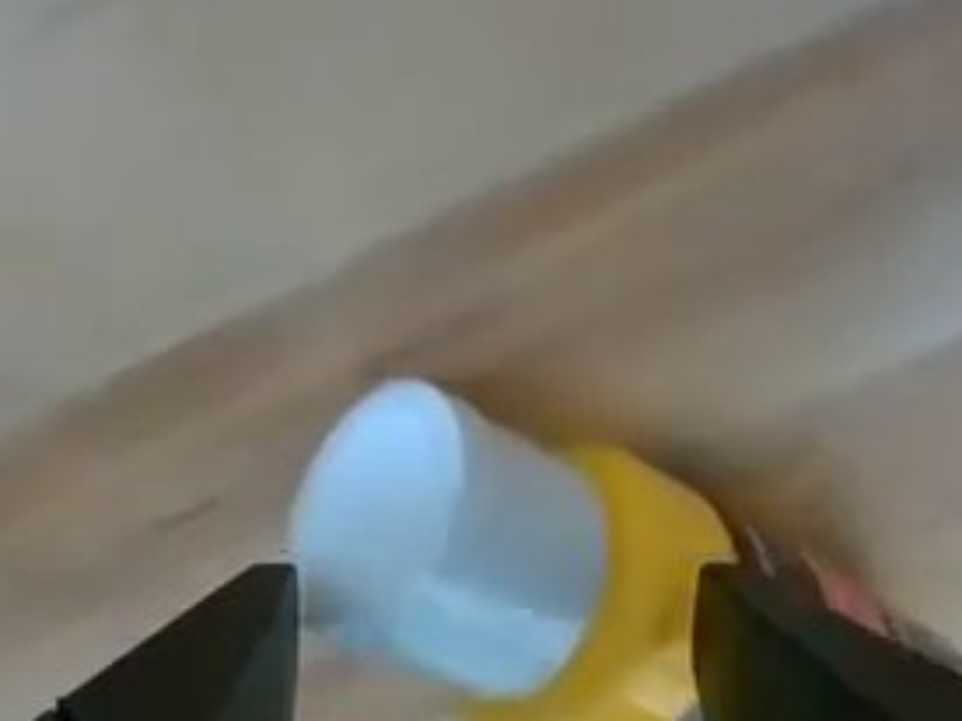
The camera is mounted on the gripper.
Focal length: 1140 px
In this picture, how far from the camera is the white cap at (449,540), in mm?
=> 105
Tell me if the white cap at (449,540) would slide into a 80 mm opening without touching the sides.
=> Yes
